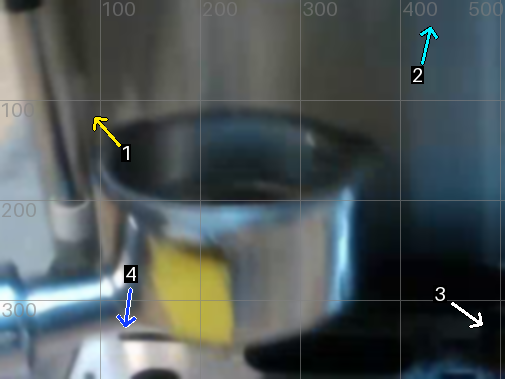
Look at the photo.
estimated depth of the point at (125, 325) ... 9 in
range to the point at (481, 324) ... 13 in
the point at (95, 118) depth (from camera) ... 14 in
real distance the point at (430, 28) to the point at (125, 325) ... 5 in
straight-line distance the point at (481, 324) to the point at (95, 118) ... 6 in
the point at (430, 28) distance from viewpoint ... 12 in
